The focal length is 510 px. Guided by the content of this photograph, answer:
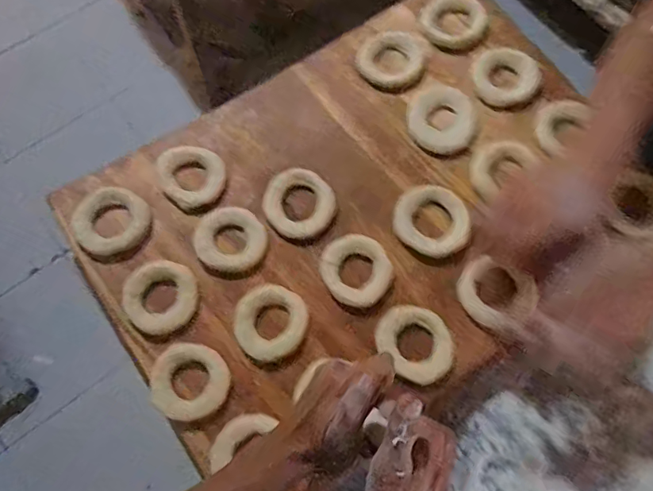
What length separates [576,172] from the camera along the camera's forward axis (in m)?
0.570

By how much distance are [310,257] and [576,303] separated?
29.7 cm

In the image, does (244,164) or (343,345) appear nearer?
(343,345)

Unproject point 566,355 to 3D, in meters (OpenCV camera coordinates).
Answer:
(0.260, 0.120, 0.556)

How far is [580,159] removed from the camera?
57.2cm

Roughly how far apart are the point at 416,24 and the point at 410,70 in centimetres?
6.7

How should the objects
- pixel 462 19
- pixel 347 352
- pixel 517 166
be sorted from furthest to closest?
pixel 462 19
pixel 517 166
pixel 347 352

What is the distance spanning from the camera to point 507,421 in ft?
1.797

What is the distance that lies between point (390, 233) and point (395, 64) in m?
0.225

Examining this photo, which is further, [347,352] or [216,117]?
[216,117]

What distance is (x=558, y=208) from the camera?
1.859 ft

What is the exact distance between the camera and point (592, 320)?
566 mm

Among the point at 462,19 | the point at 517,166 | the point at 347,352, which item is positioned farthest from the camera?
the point at 462,19

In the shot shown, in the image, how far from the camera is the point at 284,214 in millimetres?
579

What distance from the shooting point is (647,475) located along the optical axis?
21.01 inches

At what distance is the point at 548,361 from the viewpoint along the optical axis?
554 millimetres

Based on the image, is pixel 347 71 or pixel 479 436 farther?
pixel 347 71

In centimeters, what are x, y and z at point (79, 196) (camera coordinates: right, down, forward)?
(-28.4, -5.6, 58.4)

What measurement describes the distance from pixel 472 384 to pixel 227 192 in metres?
0.345

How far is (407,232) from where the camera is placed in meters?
0.575

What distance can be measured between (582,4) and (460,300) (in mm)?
1562

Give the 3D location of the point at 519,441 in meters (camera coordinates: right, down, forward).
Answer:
(0.204, 0.208, 0.544)

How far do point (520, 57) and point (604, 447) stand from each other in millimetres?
458
